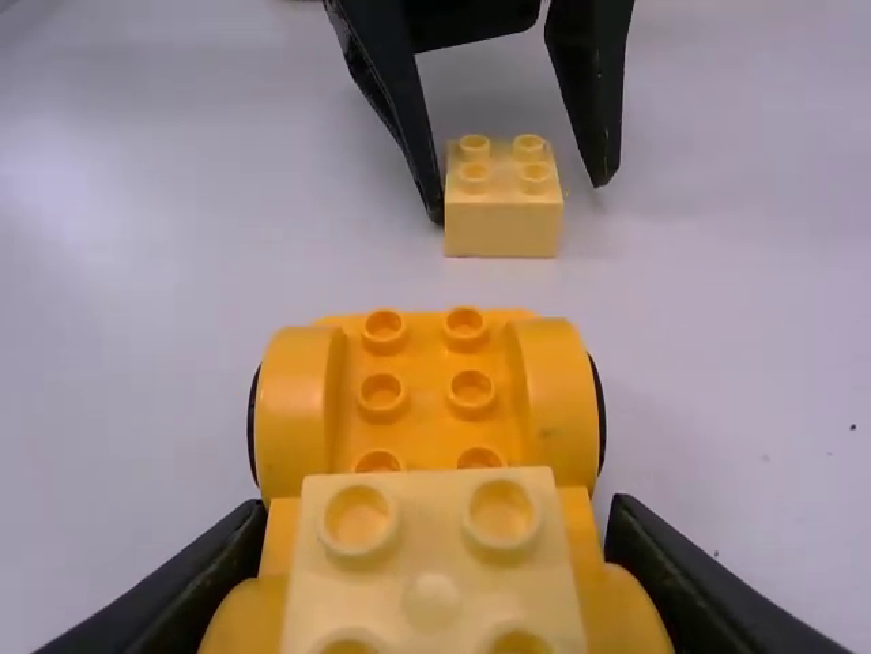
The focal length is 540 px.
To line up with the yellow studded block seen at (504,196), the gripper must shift right.
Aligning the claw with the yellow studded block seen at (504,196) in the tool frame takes 17 mm right and 43 mm up.
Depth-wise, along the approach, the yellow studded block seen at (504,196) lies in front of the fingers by 77 mm.
